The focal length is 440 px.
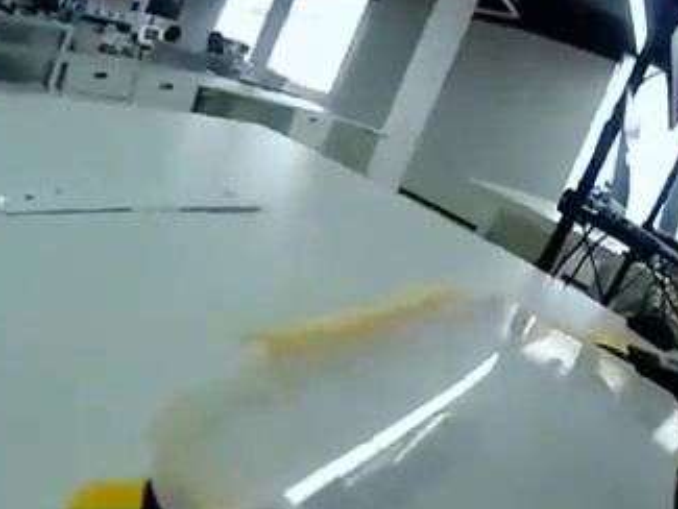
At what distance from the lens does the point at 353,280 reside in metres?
0.40

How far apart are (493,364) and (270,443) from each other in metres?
0.21

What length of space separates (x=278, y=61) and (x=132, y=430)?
7437mm

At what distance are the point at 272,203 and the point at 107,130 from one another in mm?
328

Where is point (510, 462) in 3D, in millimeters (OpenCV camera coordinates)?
(93, 118, 215)

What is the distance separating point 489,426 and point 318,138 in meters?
3.14

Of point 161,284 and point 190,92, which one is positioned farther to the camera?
point 190,92

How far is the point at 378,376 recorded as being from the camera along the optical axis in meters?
0.26

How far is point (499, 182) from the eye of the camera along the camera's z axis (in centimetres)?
506.7

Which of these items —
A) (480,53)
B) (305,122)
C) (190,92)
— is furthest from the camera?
(480,53)

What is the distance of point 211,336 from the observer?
248 millimetres

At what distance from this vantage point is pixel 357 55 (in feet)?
14.75

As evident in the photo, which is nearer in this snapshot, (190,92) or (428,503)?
(428,503)

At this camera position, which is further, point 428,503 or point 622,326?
point 622,326

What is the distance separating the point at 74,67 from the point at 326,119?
1.91m

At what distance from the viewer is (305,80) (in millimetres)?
6394

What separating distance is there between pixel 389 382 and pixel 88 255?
0.23m

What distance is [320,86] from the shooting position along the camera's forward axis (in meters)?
6.23

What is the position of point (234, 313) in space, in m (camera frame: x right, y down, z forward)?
(-0.068, 0.038, 0.279)

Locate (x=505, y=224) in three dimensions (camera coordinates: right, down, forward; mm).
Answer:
(889, -169, 2240)

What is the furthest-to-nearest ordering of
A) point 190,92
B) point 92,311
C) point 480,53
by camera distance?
point 480,53, point 190,92, point 92,311

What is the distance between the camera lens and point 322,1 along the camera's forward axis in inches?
243.65

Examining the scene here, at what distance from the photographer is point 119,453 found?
14.9 centimetres
